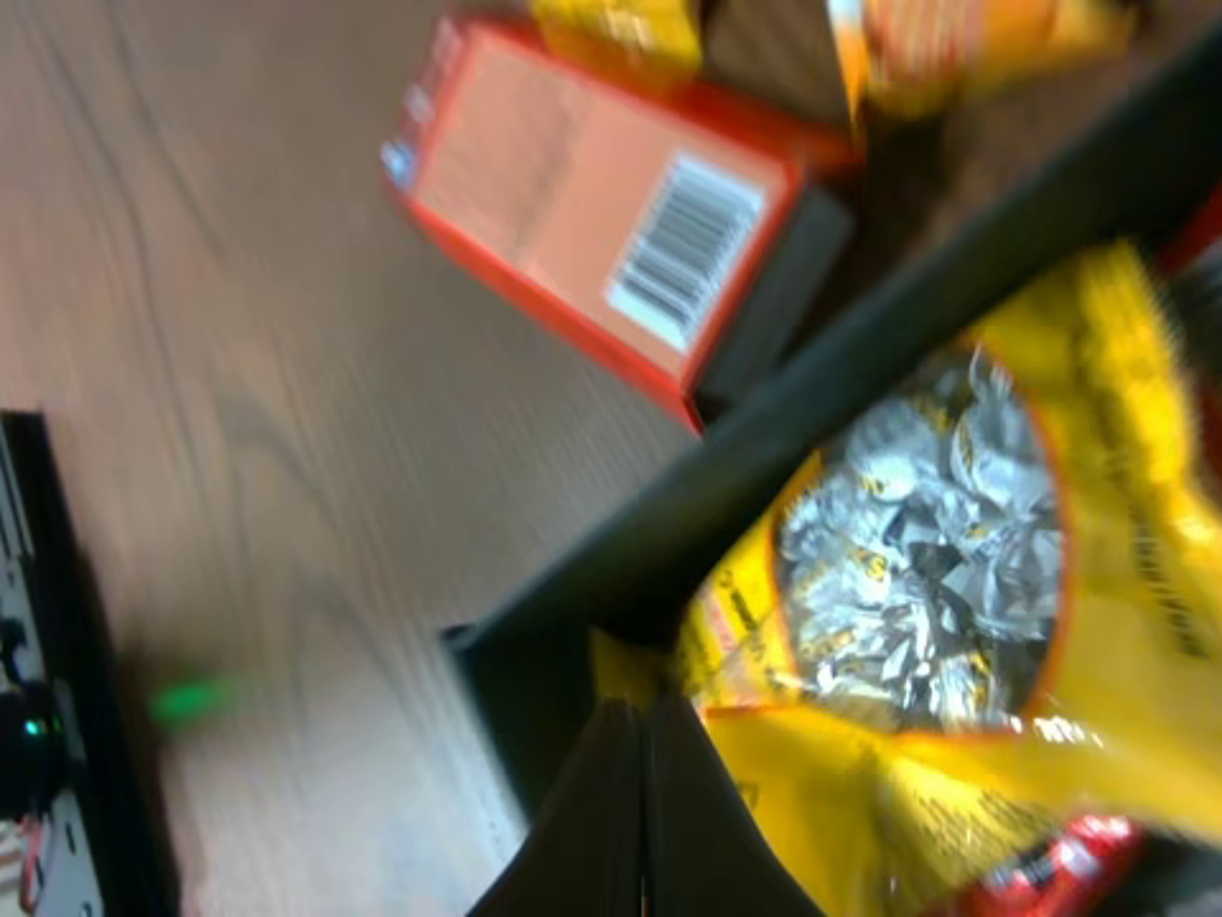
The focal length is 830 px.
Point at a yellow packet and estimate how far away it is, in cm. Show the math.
Position in the image: (925, 49)
Endpoints: (838, 58), (1090, 58)
Apparent size = 1090 - 838 = 252 px
Physical size ≈ 5.7 cm
Depth = focal length * physical size / apparent size = 830 * 5.7 / 252 = 18.8 cm
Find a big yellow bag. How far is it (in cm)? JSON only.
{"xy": [999, 645], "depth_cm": 13.6}
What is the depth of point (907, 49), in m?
0.19
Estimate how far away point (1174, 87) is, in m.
0.12
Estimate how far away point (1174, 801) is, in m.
0.12
